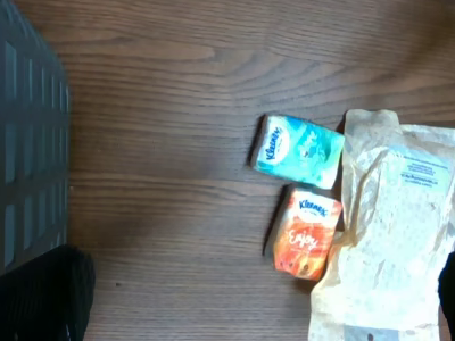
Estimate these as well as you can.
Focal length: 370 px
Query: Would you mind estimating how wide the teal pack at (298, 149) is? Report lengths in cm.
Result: ~7.9 cm
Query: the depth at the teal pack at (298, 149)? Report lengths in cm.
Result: ~32.8 cm
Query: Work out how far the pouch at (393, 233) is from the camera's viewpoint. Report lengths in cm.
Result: ~33.8 cm
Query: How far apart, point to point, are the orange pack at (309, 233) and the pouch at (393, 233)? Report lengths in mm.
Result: ~77 mm
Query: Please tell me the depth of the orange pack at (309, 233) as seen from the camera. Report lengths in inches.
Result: ~13.1 in
